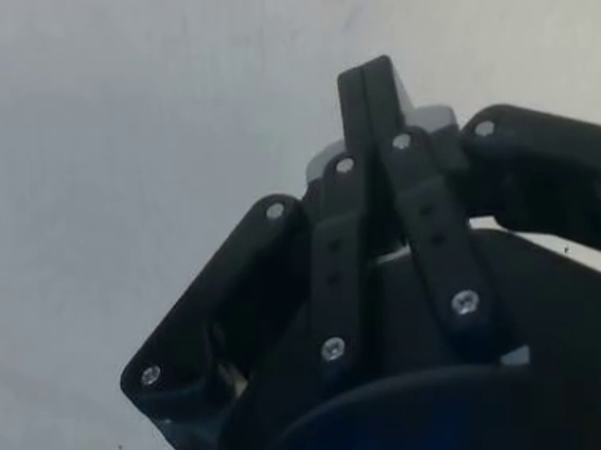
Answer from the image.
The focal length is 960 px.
- the spot at pixel (53, 179) camera range: 575 millimeters.
- the spot at pixel (511, 84) depth value: 497 millimeters.
- the spot at pixel (13, 13) to the spot at pixel (386, 18) dist: 196 millimeters.
- closer to camera (the spot at pixel (88, 330) vs the spot at pixel (13, 13)): The spot at pixel (13, 13).
- the spot at pixel (53, 179)–the spot at pixel (539, 67) distance: 286 millimeters.
- the spot at pixel (386, 18) observed depth: 483 millimeters.
